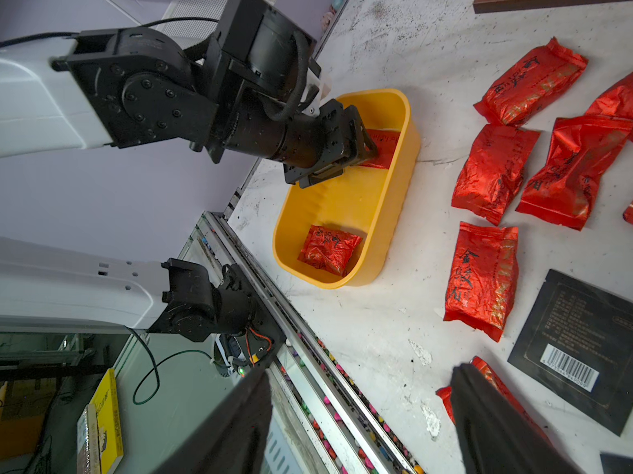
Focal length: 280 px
Operator: From this vantage point, how far off is the red tea bag near (533,83)?
Robot: 11.3in
Operator: How much is the width of the red tea bag near (533,83)?
Robot: 2.2in
Operator: What's the range from the camera to the shallow yellow plastic storage box near (356,202)?
Robot: 15.9in
